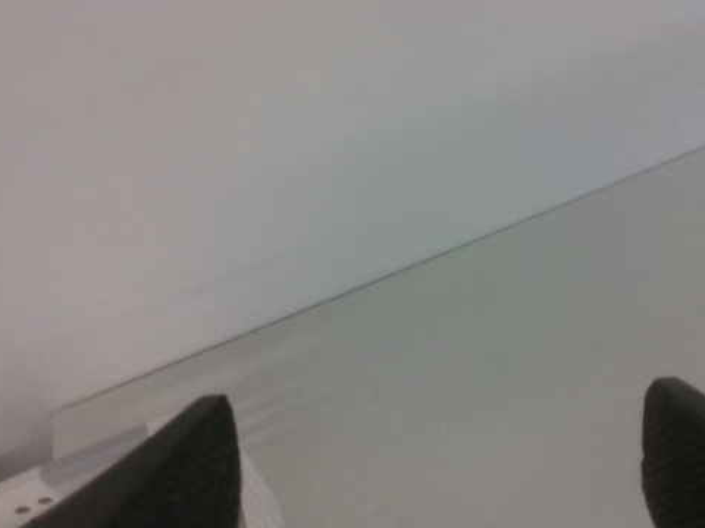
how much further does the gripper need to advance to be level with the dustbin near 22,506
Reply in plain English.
Looking down the gripper's axis, the fingertips are behind the dustbin near 22,506 by 10.0in.
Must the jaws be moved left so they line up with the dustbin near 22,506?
Yes
